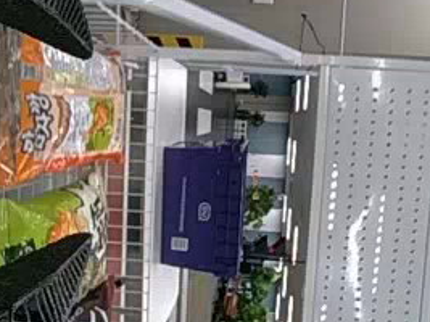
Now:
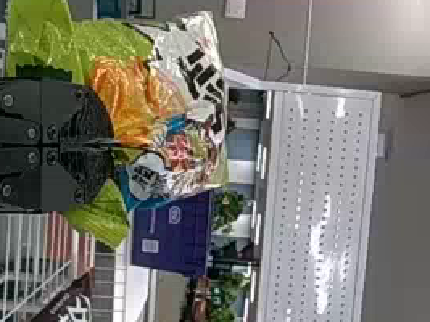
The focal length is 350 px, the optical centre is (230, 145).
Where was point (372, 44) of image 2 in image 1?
[415, 24]
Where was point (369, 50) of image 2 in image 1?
[411, 31]
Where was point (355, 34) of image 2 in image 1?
[394, 14]
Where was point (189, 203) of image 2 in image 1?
[220, 200]
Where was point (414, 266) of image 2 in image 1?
out of view
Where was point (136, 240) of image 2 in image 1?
[164, 237]
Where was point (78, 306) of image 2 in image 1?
out of view
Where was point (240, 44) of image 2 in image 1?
[270, 30]
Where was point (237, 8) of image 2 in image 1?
out of view
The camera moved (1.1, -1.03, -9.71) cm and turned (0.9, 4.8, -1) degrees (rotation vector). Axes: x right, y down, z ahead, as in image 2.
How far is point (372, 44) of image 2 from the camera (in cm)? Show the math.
Match in image 1: (415, 24)
Lens distortion: small
With the camera's turn undone = (415, 24) rotated by (-0.9, -4.8, 1) degrees = (380, 38)
Parallax in x = 380 - 372 = 8 px, too small to triangulate
Depth by eye ≈ 226.2 cm
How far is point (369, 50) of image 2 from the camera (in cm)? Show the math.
Match in image 1: (411, 31)
Lens distortion: small
With the camera's turn undone = (411, 31) rotated by (-0.9, -4.8, 1) degrees = (376, 44)
Parallax in x = 376 - 369 = 7 px, too small to triangulate
Depth by eye ≈ 226.4 cm
